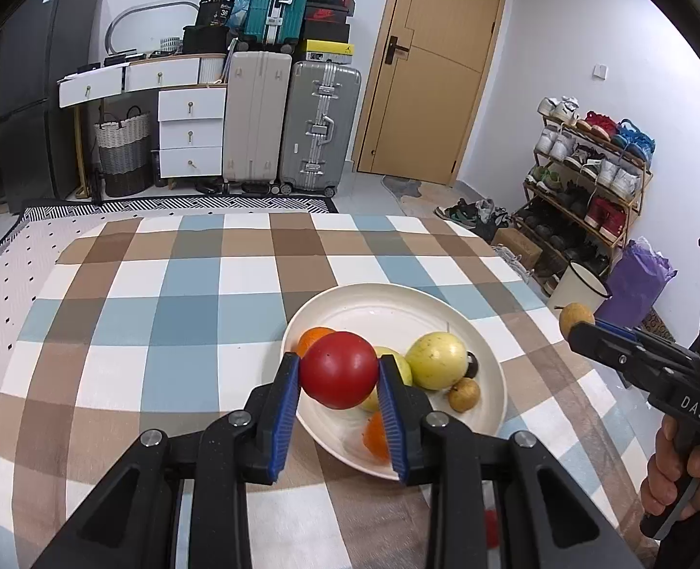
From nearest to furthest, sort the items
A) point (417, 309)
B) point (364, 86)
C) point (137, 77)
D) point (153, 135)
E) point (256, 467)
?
point (256, 467)
point (417, 309)
point (137, 77)
point (153, 135)
point (364, 86)

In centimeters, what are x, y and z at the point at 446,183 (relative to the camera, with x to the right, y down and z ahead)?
(105.7, -110.4, 300.7)

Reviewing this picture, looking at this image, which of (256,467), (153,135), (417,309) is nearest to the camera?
(256,467)

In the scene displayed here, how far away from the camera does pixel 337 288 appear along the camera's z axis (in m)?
0.325

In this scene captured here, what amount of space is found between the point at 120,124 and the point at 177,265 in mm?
1960

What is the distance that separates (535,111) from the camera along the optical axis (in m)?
1.868

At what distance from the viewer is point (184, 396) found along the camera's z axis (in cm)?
21.9

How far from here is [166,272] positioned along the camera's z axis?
1.084ft

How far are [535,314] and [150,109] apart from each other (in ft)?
8.084

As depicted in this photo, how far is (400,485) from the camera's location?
0.199 meters

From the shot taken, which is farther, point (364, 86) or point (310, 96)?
point (364, 86)

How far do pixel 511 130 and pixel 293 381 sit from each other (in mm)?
2969

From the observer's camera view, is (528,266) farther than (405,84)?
No

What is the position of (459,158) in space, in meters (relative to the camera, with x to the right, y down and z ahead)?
(1.180, -1.340, 2.841)

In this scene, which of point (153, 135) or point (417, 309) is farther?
point (153, 135)

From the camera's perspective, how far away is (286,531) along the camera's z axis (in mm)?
154

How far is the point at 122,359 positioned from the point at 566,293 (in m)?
1.587

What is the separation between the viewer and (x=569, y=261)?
1.244 m

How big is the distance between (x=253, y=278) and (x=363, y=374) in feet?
0.915

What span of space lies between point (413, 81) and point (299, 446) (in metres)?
2.841

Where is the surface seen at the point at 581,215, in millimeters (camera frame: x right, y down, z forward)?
(1310, -386, 1268)

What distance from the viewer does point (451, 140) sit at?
2672 mm

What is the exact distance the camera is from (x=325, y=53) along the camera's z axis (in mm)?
1598
